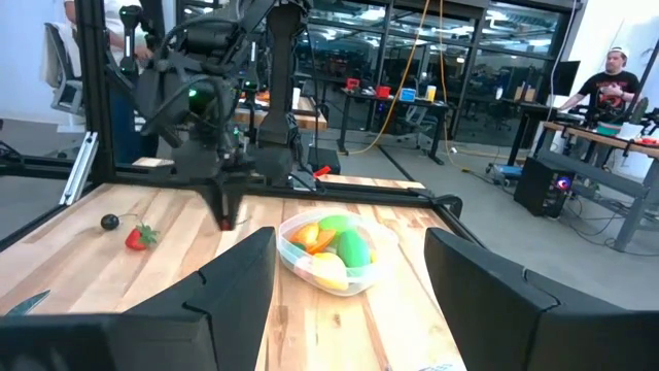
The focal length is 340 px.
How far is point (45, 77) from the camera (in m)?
2.545
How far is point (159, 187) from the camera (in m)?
0.697
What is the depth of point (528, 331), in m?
0.063
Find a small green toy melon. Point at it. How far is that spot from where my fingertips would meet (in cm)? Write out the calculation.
Where the fingertips would meet: at (361, 241), depth ≈ 10.9 cm
Small green toy melon: at (353, 251), depth ≈ 46.8 cm
Ahead = object depth − fingertip depth = 46.8 − 10.9 = 35.9 cm
Right of the fingertips ≈ 2.4 cm
Down from the fingertips ≈ 7.6 cm
Total distance = √(ahead² + right² + down²) = √(35.9² + 2.4² + 7.6²) = 36.8 cm
